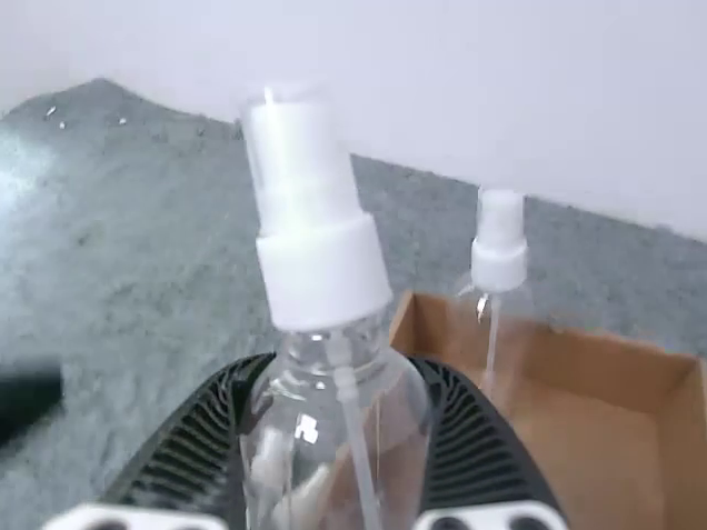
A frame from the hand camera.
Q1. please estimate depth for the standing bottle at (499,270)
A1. Approx. 10.4 in.

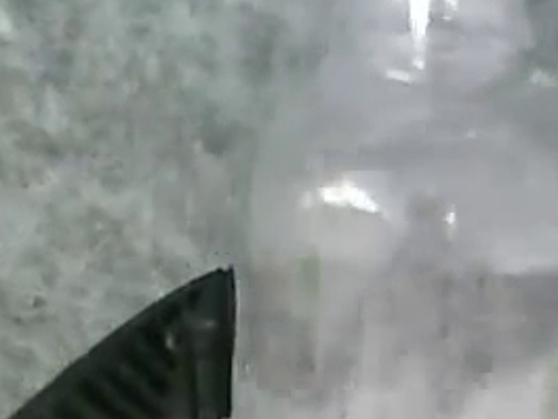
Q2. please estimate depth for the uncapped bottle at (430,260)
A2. Approx. 4.9 in.

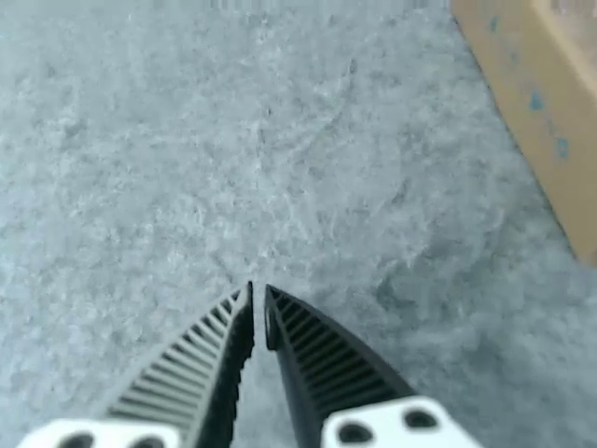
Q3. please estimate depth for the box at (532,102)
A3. Approx. 6.7 in.

